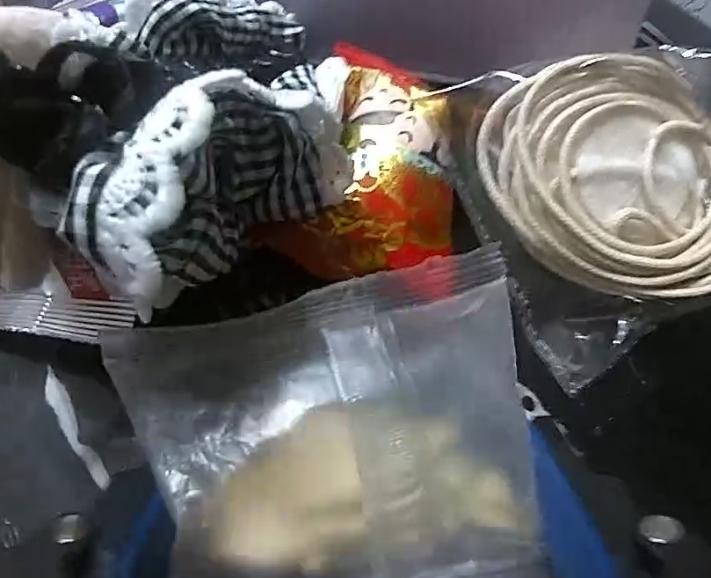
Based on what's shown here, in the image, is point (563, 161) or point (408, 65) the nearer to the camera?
point (563, 161)

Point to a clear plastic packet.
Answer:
(337, 438)

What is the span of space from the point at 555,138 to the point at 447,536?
0.094 m

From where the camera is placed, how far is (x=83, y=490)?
116mm

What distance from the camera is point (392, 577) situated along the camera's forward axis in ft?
0.339

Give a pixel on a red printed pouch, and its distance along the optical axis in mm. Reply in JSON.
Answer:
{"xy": [389, 175], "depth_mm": 121}

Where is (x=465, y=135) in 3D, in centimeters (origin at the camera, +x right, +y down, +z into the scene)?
(2.8, -3.9, 13.3)

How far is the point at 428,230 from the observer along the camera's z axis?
12.4 centimetres

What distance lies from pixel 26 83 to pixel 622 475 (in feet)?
0.486

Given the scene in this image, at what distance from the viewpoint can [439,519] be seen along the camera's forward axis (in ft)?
0.335

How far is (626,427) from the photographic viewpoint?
0.122 m

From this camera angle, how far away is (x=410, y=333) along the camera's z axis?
11.6cm

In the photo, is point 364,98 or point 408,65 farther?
point 408,65

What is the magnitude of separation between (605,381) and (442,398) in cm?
5.1

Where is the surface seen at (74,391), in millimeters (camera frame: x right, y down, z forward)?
(-77, 28, 132)

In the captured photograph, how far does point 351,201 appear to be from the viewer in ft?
0.385

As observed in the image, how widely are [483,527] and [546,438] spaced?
0.89 inches

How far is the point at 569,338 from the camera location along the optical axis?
0.132 metres

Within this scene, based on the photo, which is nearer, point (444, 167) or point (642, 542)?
point (642, 542)
